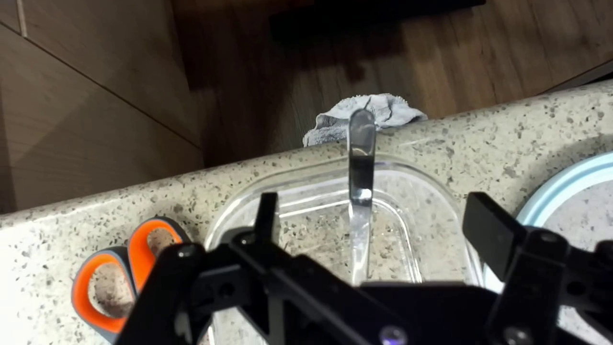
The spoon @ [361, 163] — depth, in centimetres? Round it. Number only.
16
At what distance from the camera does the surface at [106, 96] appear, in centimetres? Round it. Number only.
48
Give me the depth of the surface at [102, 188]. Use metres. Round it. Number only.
0.41
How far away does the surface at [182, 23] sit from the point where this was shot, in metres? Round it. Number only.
1.10
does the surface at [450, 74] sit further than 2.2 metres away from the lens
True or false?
false
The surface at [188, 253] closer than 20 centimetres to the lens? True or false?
true
